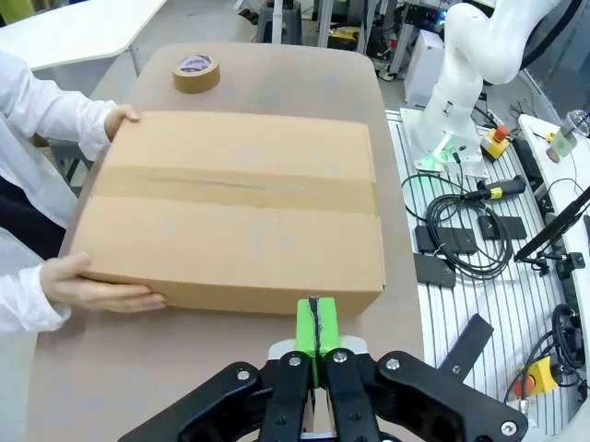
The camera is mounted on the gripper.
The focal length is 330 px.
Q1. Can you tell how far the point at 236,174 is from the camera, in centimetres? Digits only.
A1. 43.7

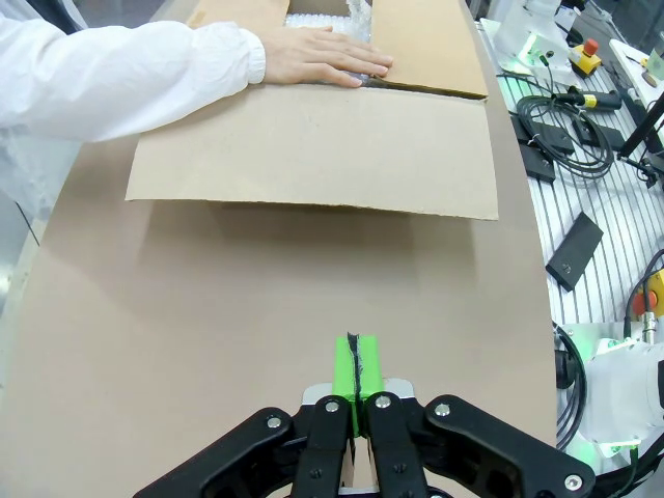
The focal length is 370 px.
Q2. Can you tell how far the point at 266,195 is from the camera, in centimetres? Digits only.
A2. 29.8

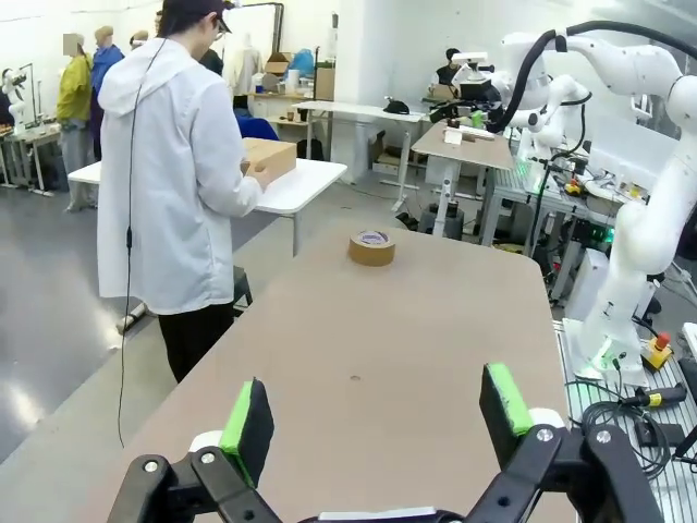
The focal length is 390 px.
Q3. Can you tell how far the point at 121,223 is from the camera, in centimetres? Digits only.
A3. 82.7

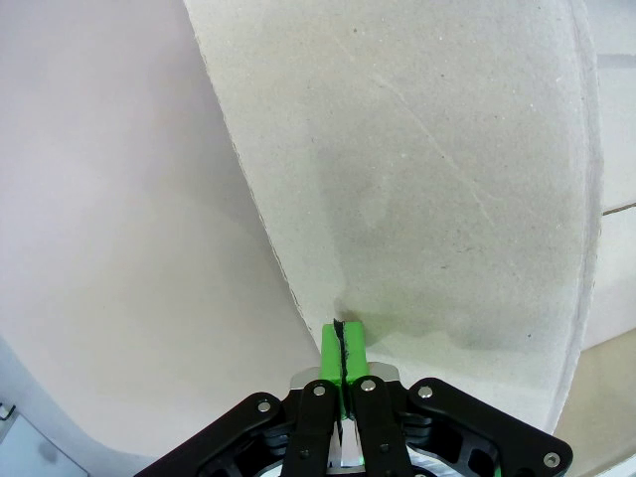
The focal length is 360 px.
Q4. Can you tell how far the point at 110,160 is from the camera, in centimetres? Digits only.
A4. 18.2

